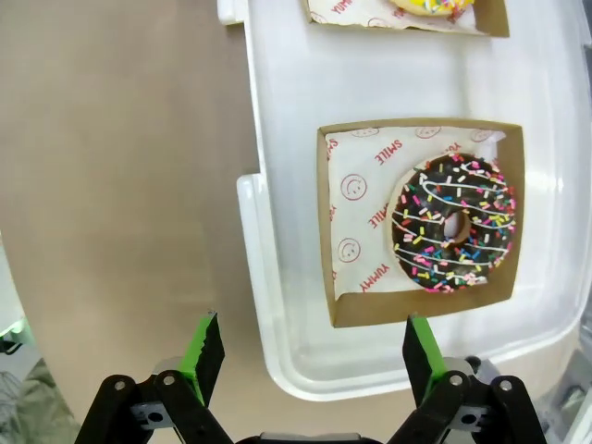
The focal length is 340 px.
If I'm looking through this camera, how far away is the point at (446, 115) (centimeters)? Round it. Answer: Around 21 centimeters.
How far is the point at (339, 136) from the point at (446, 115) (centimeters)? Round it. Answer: Around 8 centimeters.
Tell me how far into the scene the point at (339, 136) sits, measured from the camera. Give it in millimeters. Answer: Around 214 millimeters.
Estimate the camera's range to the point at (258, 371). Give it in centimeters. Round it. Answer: Around 27 centimeters.
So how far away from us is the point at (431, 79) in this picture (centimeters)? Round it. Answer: Around 20 centimeters.
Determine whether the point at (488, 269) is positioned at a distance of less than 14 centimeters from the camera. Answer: No.
